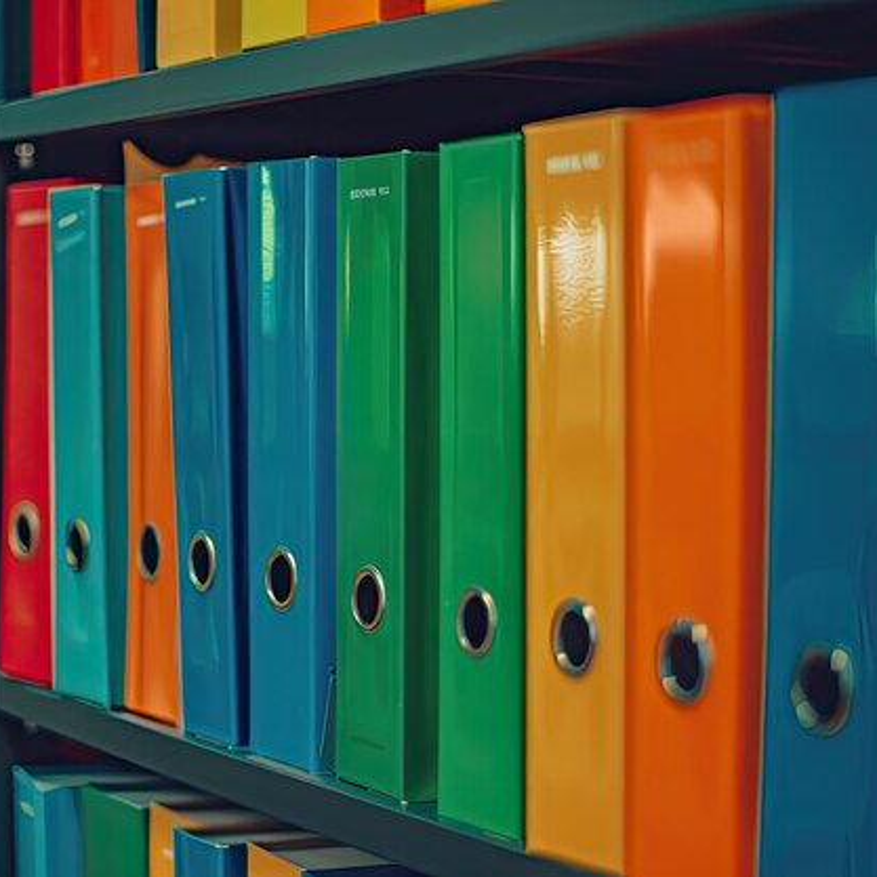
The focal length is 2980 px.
For real, which is bigger: the metal ring on binder at pixel 823,688 or the red binder at pixel 26,442? red binder
I'm curious how long the blue binder at pixel 289,457 is. [feet] 1.0
Work out whether the red binder at pixel 26,442 or the metal ring on binder at pixel 823,688 is the more distant one. red binder
What's the physical length of the orange binder at pixel 577,491 (feet)? 1.1
